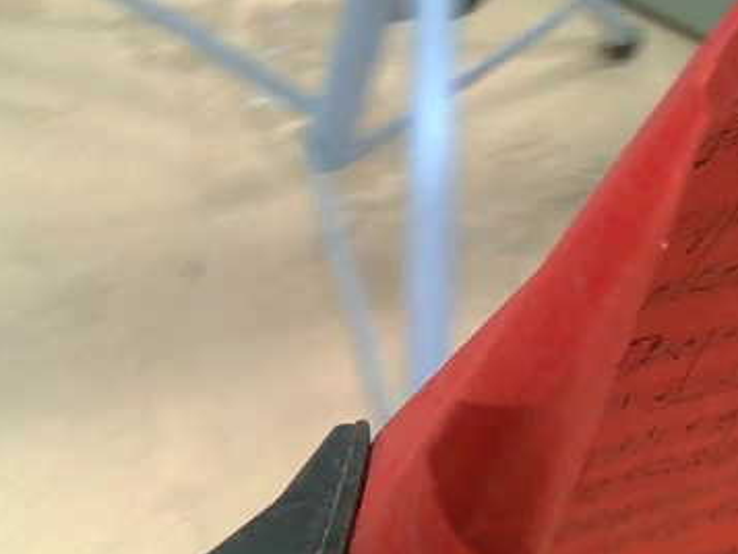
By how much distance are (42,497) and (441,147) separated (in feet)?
0.67

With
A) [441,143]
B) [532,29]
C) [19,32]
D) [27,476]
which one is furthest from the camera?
[532,29]

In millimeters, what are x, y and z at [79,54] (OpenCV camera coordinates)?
(-142, -109, 449)

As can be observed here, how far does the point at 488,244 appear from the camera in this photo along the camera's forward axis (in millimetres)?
445

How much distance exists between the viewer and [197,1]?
486 millimetres

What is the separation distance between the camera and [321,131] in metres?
0.34

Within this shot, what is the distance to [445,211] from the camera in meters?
0.25

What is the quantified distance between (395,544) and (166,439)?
28.4 centimetres

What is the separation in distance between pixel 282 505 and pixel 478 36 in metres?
0.46

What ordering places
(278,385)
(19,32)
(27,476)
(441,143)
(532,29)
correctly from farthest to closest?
(532,29), (19,32), (278,385), (27,476), (441,143)

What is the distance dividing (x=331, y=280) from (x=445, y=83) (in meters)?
0.18

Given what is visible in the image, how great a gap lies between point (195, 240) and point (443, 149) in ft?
0.62

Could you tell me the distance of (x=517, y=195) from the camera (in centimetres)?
46.7

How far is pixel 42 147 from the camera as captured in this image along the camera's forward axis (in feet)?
1.36

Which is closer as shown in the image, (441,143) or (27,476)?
(441,143)

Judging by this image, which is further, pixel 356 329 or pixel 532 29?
pixel 532 29

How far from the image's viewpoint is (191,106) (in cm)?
44.7

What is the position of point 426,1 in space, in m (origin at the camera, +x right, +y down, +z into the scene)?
(0.016, -0.074, 0.241)

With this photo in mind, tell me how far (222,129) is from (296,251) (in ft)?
0.25

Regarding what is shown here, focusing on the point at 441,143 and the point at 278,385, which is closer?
the point at 441,143

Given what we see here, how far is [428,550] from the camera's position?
0.08m

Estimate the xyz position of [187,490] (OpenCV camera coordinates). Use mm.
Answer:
(-70, 83, 348)

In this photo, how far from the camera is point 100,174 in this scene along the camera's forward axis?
1.360ft
